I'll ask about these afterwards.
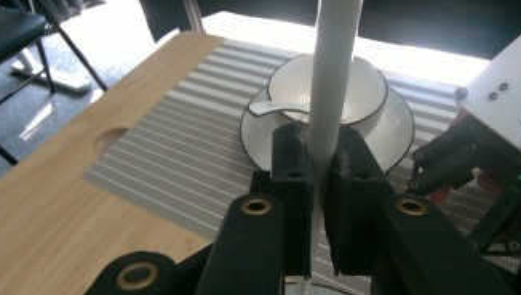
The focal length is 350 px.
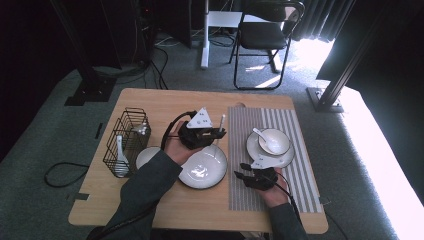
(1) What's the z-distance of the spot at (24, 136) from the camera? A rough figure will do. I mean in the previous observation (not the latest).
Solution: About 143 centimeters.
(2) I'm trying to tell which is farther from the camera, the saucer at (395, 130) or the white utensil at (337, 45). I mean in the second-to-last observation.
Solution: The saucer.
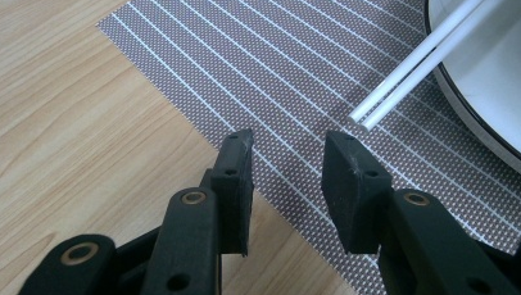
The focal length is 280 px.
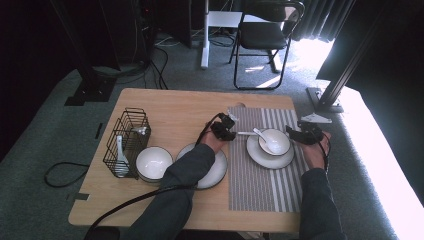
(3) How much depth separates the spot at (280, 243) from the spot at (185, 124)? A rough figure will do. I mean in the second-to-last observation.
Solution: About 3 centimeters.
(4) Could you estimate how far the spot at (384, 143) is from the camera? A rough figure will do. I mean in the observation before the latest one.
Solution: About 13 centimeters.
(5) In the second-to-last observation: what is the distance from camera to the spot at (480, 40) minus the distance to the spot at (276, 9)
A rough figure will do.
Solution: About -4 centimeters.
